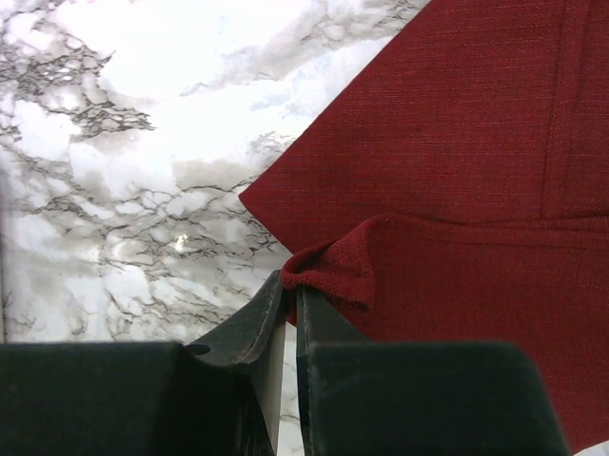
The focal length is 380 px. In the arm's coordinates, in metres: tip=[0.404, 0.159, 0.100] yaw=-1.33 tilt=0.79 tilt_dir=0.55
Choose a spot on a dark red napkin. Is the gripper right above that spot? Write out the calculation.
Dark red napkin: at (441, 201)
Going straight down, the gripper lands at: (336, 245)
Offset right in the image ≈ 0.059 m
Offset up in the image ≈ 0.026 m
Image right, in the arm's axes = (cos(yaw), sin(yaw)) = (cos(-1.33), sin(-1.33)) = (0.238, -0.971)
Image up, in the arm's axes = (-sin(yaw), cos(yaw)) = (0.971, 0.238)
Move = offset right * image right + offset up * image up = 0.059 * (0.238, -0.971) + 0.026 * (0.971, 0.238) = (0.039, -0.051) m
Target = tip + move = (0.404, 0.159) + (0.039, -0.051) = (0.443, 0.108) m
Length of the move = sqrt(0.039^2 + (-0.051)^2) = 0.064 m
Lined up (within 0.02 m)? 0.064 >= 0.02, so no
